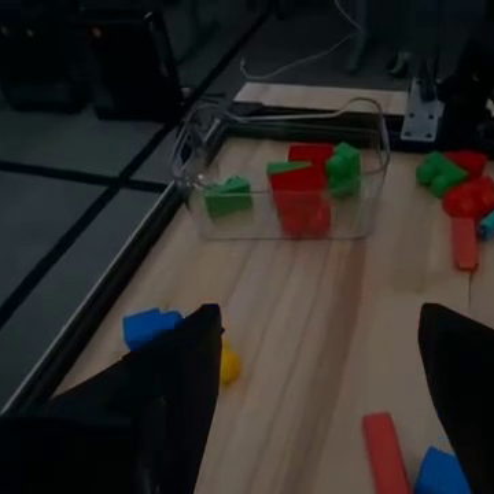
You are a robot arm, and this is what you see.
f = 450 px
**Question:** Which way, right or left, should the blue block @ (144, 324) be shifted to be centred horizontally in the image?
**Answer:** Right

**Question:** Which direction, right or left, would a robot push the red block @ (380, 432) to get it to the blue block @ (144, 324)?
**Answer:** Left

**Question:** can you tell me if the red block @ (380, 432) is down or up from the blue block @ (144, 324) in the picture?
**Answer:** Down

